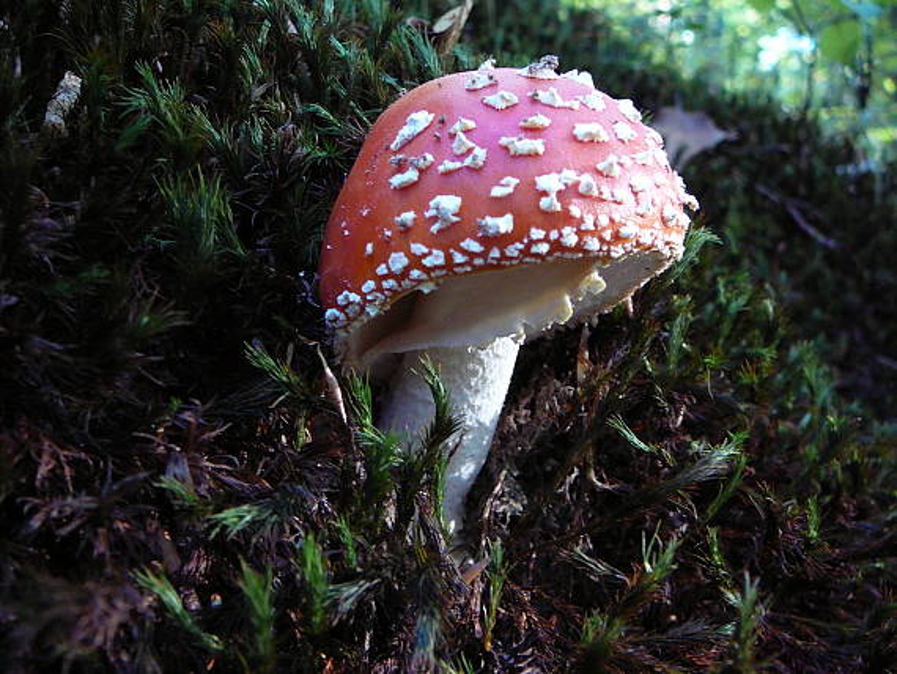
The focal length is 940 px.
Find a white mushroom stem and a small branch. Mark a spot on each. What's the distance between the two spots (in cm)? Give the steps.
White mushroom stem: at (468, 402), depth ≈ 25.9 cm
Small branch: at (798, 218), depth ≈ 43.2 cm
Offset in the image plane ≈ 17.1 cm
Depth offset = 43.2 − 25.9 = 17.3 cm
Straight-line distance = √(offset in the image plane² + depth offset²) = √(17.1² + 17.3²) = 24.3 cm
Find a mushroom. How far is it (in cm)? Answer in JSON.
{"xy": [490, 237], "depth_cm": 20.7}
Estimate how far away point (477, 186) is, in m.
0.211
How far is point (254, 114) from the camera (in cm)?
25.8
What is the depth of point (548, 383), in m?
0.281
